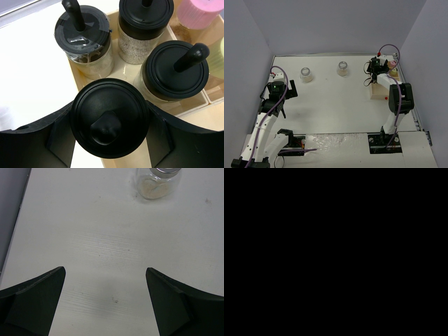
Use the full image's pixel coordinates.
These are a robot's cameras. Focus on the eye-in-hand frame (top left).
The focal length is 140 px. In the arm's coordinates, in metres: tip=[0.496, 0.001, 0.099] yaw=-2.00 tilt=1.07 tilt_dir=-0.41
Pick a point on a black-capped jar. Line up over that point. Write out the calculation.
Black-capped jar: at (109, 105)
Where the gripper would land: (111, 102)
Gap right in the picture ≈ 0.002 m
Gap up in the picture ≈ -0.006 m
Picture right, in the arm's axes = (cos(yaw), sin(yaw)) = (cos(-2.00), sin(-2.00)) = (-0.416, -0.909)
Picture up, in the arm's axes = (-sin(yaw), cos(yaw)) = (0.909, -0.416)
Move = gap right · picture right + gap up · picture up = 0.002 · (-0.416, -0.909) + (-0.006) · (0.909, -0.416) = (-0.006, 0.001) m
Goal = tip + move = (0.496, 0.001) + (-0.006, 0.001) = (0.490, 0.002) m
Length of the move = √((-0.006)² + 0.001²) = 0.006 m
Lined up already (within 0.02 m)? 0.006 < 0.02, so yes
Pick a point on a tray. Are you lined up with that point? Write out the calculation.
Tray: at (193, 107)
Where the gripper would land: (111, 102)
Gap right in the picture ≈ 0.103 m
Gap up in the picture ≈ -0.004 m
Picture right, in the arm's axes = (cos(yaw), sin(yaw)) = (cos(-2.00), sin(-2.00)) = (-0.416, -0.909)
Picture up, in the arm's axes = (-sin(yaw), cos(yaw)) = (0.909, -0.416)
Move = gap right · picture right + gap up · picture up = 0.103 · (-0.416, -0.909) + (-0.004) · (0.909, -0.416) = (-0.046, -0.092) m
Goal = tip + move = (0.496, 0.001) + (-0.046, -0.092) = (0.450, -0.091) m
Length of the move = √((-0.046)² + (-0.092)²) = 0.103 m
Lined up (within 0.02 m)? 0.103 ≥ 0.02, so no
